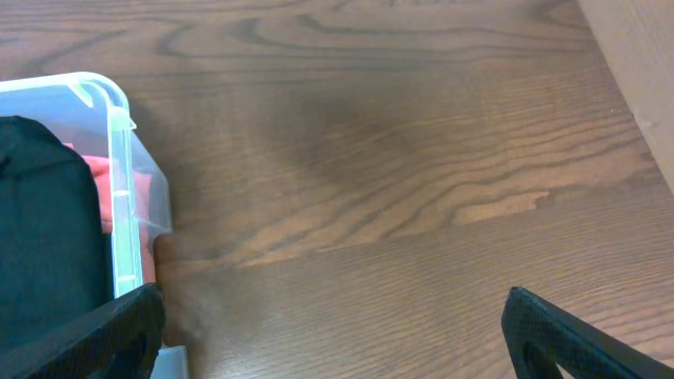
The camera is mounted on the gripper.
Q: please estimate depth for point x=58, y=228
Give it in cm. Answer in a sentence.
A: The camera sees point x=58, y=228 at a depth of 22.0 cm.
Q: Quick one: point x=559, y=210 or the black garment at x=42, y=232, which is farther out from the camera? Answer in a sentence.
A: Depth comparison of the black garment at x=42, y=232 and point x=559, y=210: the farther is point x=559, y=210.
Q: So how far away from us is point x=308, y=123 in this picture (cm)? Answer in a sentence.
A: Point x=308, y=123 appears at a camera distance of 37.8 cm.
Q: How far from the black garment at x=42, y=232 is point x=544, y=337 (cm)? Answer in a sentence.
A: Going straight from point x=544, y=337 to the black garment at x=42, y=232 covers 27.5 cm.
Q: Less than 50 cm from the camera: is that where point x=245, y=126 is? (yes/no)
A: yes
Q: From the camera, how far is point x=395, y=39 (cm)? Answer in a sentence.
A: Point x=395, y=39 lies at roughly 42.4 cm from the camera.
